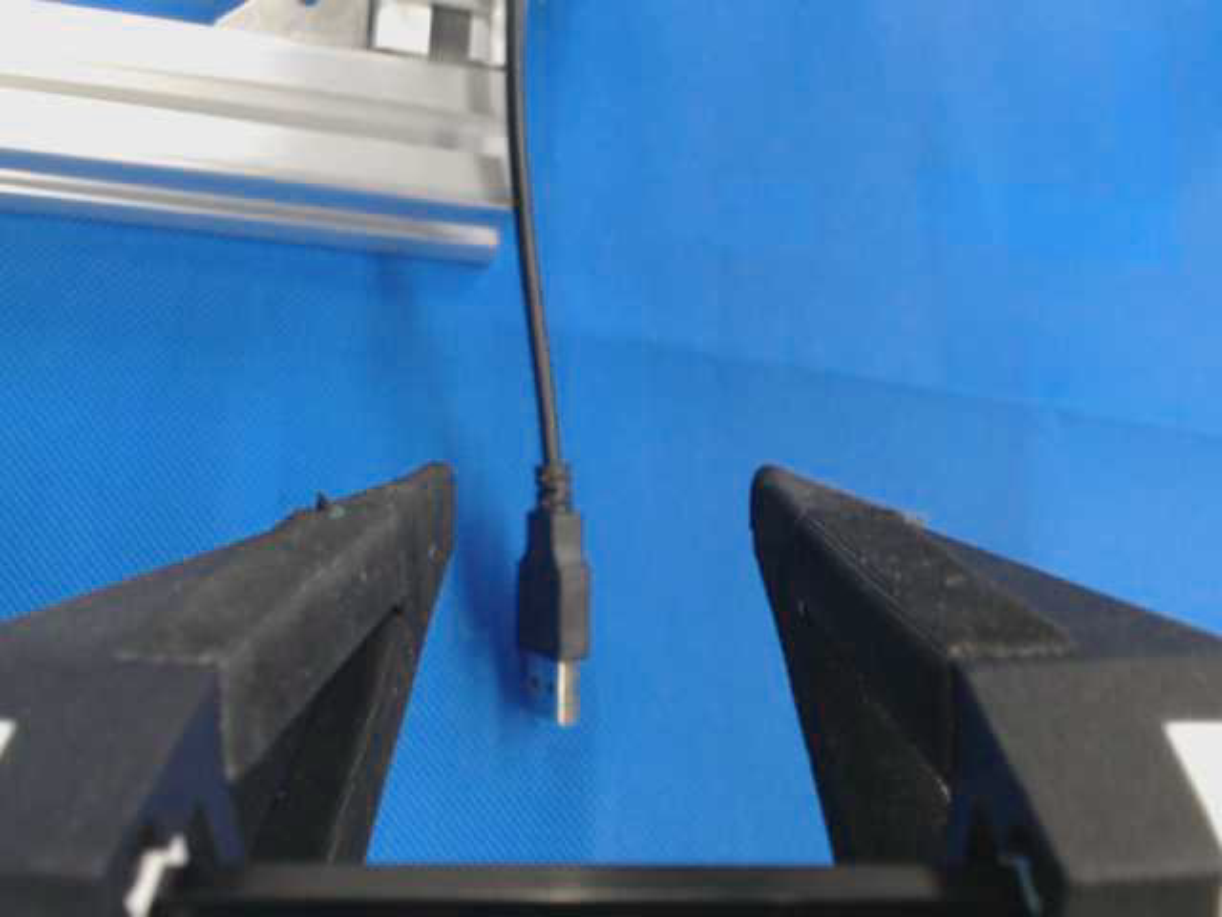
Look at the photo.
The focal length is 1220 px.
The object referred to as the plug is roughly 0.05 m long.
